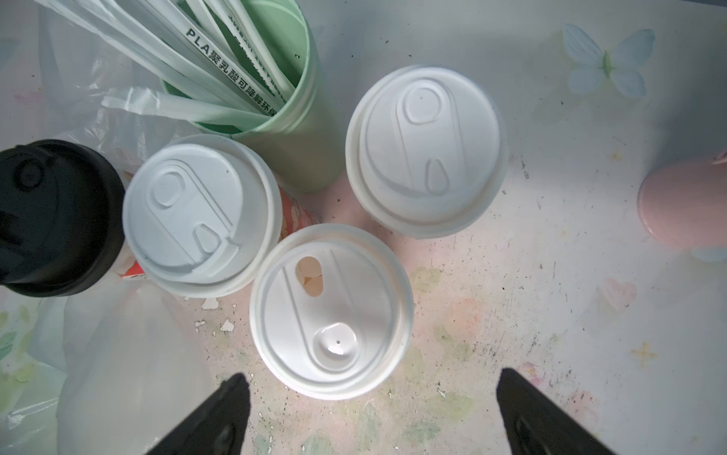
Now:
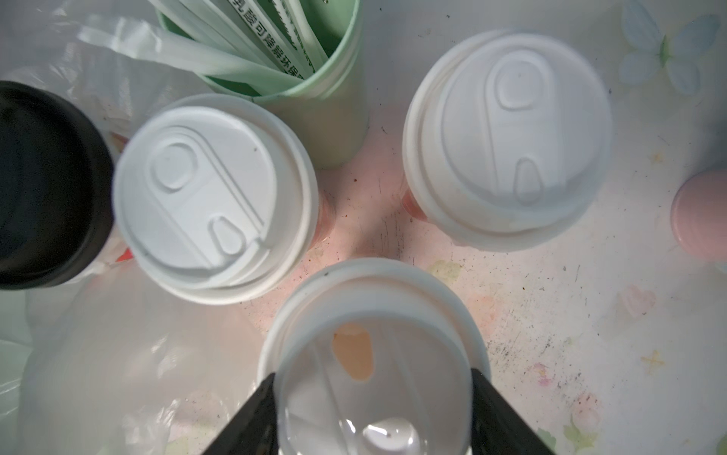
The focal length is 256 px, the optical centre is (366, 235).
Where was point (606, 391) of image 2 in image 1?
[600, 388]
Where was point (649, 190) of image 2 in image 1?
[612, 187]
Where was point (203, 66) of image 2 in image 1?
[194, 116]
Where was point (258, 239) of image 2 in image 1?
[228, 237]
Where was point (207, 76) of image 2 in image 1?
[197, 122]
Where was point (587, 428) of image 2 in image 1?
[586, 428]
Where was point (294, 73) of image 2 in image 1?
[273, 114]
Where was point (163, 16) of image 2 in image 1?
[165, 83]
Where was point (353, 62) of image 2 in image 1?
[311, 101]
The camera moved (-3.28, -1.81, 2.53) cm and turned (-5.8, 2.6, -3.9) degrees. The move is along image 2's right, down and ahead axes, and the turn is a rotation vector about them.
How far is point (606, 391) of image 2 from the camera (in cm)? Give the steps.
Same point in image 1: (600, 388)
Lens distortion: small, but non-square pixels can throw off triangulation
Estimated depth ≈ 29.3 cm
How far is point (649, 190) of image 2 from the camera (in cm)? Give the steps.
Same point in image 1: (612, 187)
Lens distortion: small
Without the rotation = (612, 187) rotated by (5.8, -2.6, 3.9) degrees = (599, 178)
Shift in x = 599 - 649 = -50 px
Pixels from centre = 599 - 366 = 233 px
Depth = (focal length · move right - pixels from centre · move ahead) / shift = (256 · (-3.28) - 233 · 2.53) / (-50) = (-839.68 - 589.49) / (-50) = -1429.17 / (-50) = 28.6 cm
